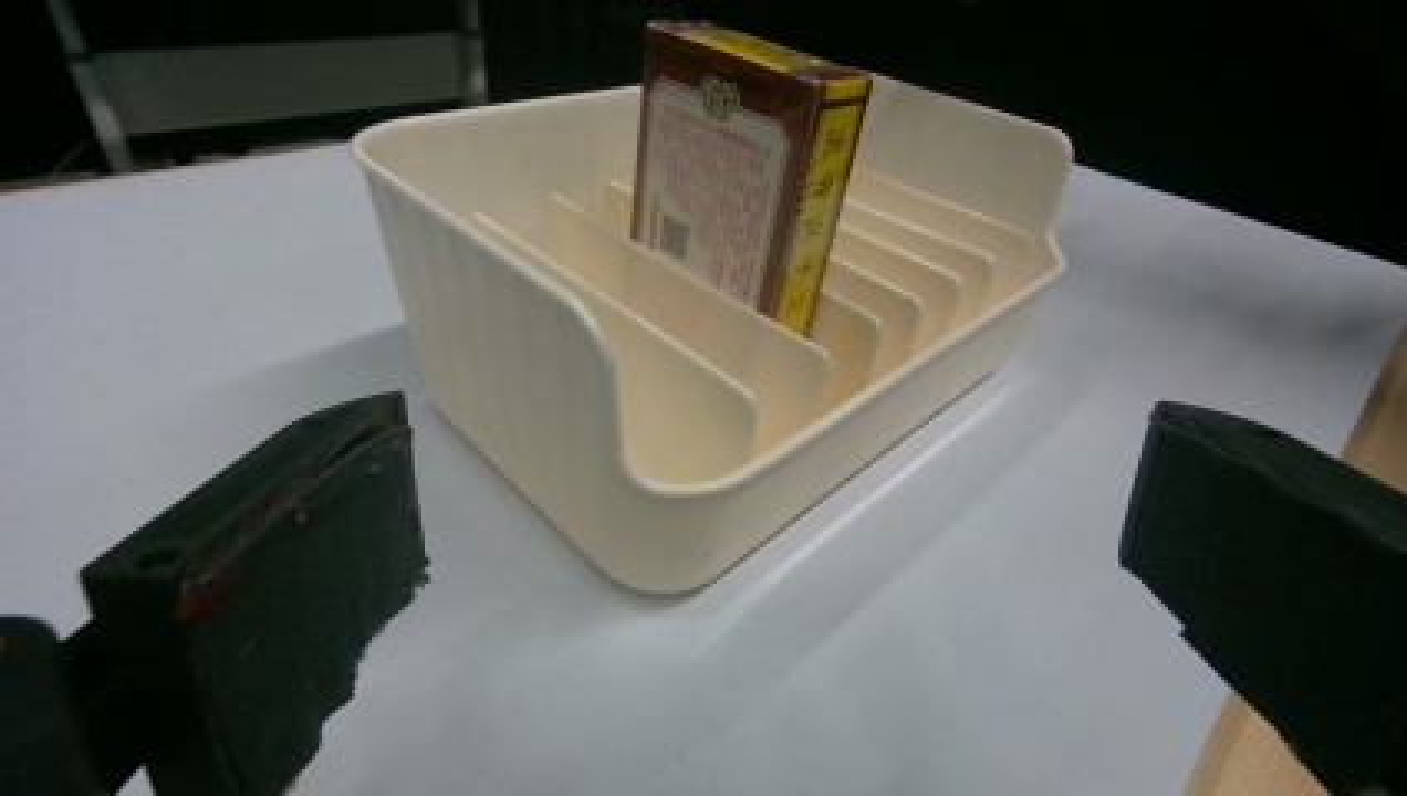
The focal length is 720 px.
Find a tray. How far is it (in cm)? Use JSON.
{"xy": [671, 422], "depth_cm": 19.7}
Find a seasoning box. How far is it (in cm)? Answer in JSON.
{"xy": [748, 107], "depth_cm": 19.7}
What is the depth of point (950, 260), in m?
0.26
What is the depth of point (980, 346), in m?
0.26
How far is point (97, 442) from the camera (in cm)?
22.8
